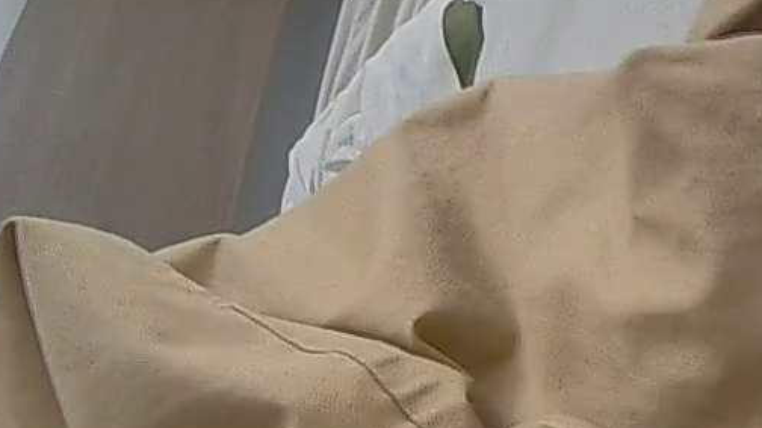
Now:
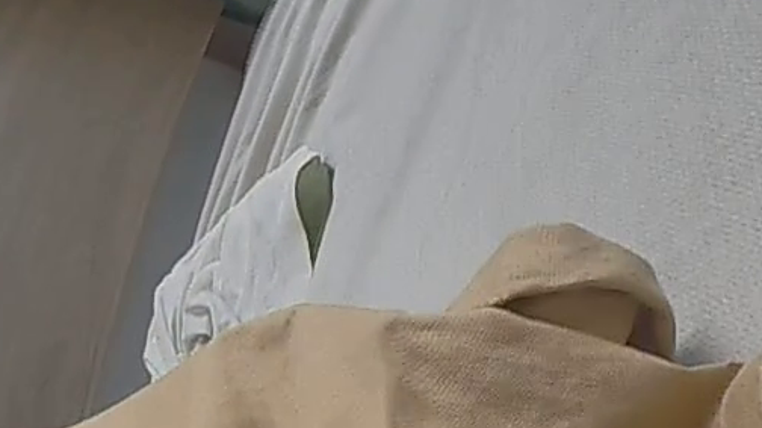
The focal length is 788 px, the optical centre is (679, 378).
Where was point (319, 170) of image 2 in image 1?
[466, 8]
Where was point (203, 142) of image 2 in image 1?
[313, 26]
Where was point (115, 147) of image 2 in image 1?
[226, 37]
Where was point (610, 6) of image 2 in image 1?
out of view
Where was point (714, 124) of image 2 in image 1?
out of view
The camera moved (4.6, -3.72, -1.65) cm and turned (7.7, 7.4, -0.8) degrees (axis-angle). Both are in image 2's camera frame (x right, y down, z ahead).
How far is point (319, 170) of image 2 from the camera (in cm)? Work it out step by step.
Same point in image 1: (466, 8)
Lens distortion: too large to triangulate
Depth ≈ 49.8 cm
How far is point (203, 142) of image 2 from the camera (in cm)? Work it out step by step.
Same point in image 1: (313, 26)
Lens distortion: too large to triangulate
Depth ≈ 117.2 cm
